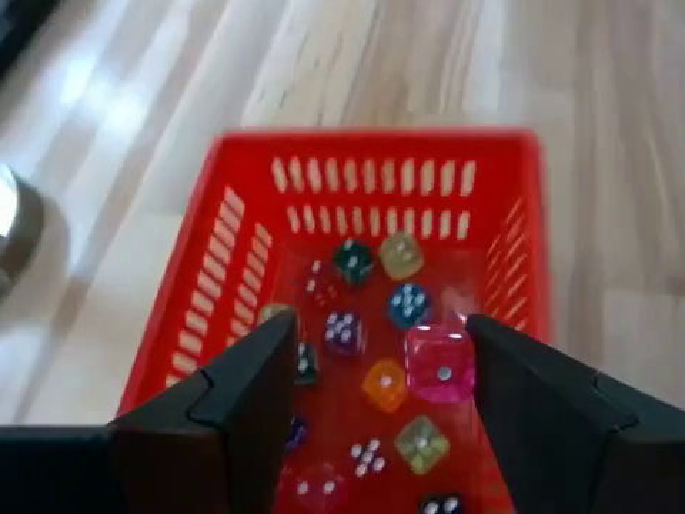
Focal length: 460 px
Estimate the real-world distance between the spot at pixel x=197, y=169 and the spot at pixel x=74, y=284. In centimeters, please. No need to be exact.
8 cm
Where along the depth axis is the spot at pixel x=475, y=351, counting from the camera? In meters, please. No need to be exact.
0.10 m
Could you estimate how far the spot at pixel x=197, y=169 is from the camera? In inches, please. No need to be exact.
10 in
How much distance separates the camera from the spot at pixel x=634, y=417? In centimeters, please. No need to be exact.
6 cm
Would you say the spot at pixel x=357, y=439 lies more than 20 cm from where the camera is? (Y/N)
N
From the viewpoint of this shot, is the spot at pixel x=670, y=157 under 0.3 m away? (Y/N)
Y
